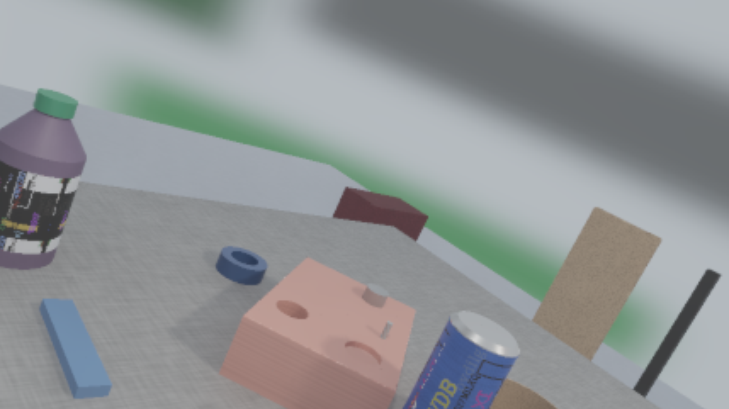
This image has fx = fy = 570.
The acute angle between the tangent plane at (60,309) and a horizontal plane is 0°.
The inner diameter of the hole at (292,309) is 1 inch.
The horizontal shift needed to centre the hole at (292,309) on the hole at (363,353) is 3 inches.
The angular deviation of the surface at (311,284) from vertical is 90°.
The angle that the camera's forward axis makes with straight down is 78°.
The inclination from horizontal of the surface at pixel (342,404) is 90°.
